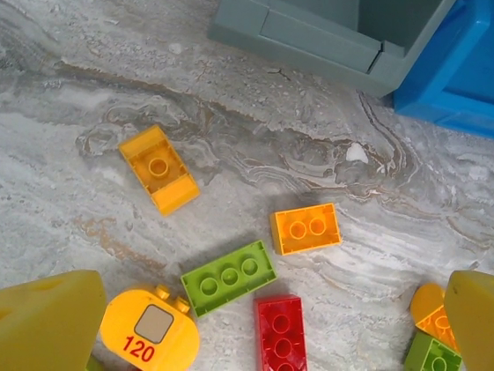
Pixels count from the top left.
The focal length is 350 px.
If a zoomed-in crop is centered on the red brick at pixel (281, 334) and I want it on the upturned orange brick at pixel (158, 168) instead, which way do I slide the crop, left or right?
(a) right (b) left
(b) left
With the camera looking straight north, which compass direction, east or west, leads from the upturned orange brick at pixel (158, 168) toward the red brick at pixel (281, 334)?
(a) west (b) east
(b) east
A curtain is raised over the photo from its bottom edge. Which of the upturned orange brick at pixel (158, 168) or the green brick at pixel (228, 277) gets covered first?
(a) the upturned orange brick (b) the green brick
(b) the green brick
